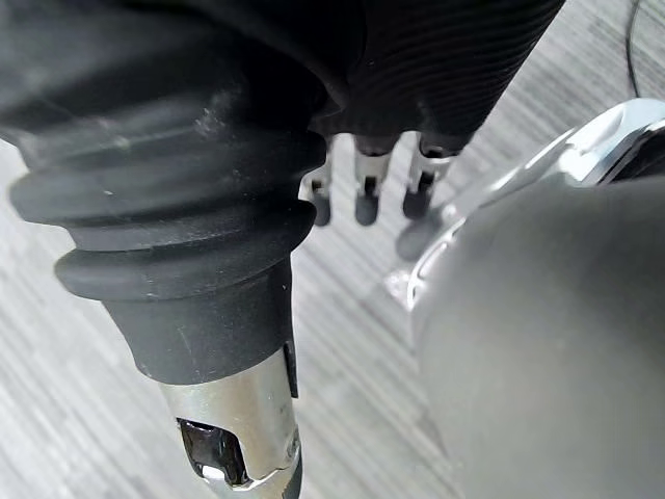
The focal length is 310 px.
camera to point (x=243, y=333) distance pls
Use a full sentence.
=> From where the picture was taken, point (x=243, y=333) is about 69 mm away.
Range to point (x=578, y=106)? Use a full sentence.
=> Along the camera's viewing axis, point (x=578, y=106) is 505 mm out.
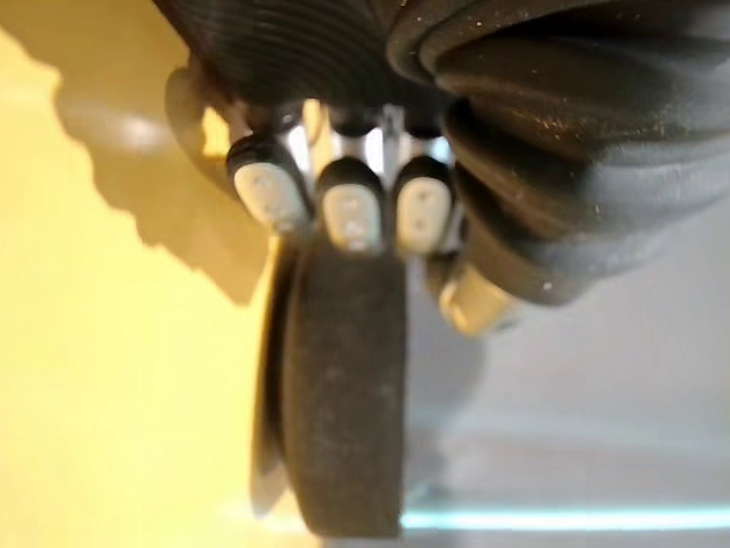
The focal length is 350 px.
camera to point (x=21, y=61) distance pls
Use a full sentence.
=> From where the picture was taken, point (x=21, y=61) is about 96 mm away.
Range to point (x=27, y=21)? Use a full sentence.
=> Along the camera's viewing axis, point (x=27, y=21) is 96 mm out.
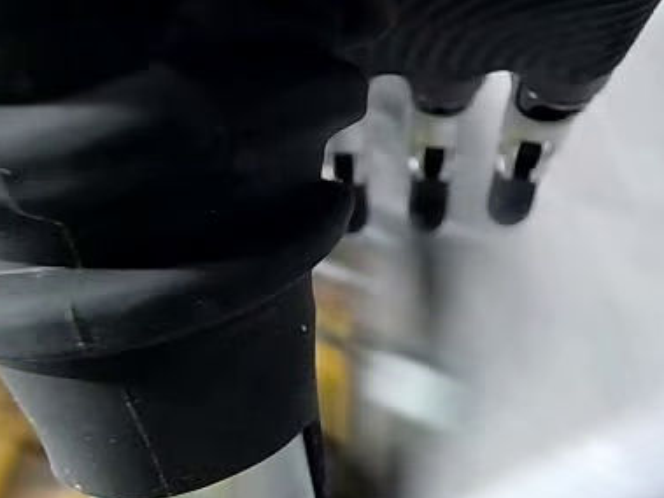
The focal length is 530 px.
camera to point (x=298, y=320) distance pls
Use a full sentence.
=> From where the picture was taken, point (x=298, y=320) is about 77 mm away.
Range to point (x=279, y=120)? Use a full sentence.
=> Along the camera's viewing axis, point (x=279, y=120) is 63 mm out.
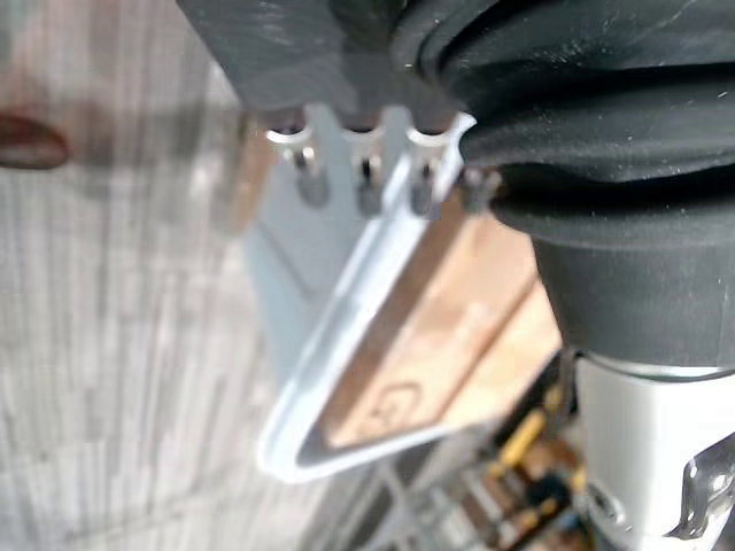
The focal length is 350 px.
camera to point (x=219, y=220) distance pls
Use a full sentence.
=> From where the picture was taken, point (x=219, y=220) is about 660 mm away.
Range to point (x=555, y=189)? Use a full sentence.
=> Along the camera's viewing axis, point (x=555, y=189) is 67 mm out.
